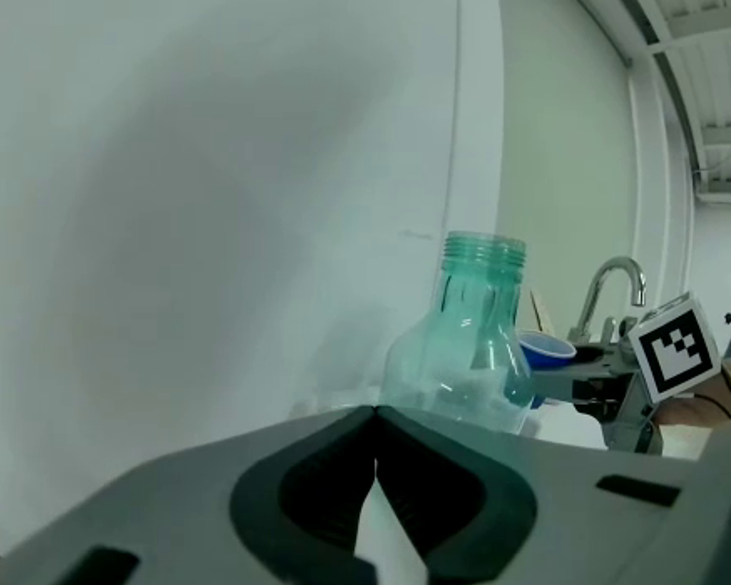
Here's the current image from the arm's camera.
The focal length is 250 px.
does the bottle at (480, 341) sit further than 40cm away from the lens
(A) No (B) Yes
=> (A)
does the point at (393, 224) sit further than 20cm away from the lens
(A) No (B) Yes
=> (B)
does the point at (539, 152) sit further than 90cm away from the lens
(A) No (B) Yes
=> (A)
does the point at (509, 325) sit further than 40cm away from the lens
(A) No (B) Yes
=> (A)
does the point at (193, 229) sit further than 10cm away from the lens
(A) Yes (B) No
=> (A)
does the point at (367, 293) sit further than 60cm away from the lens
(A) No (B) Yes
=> (A)
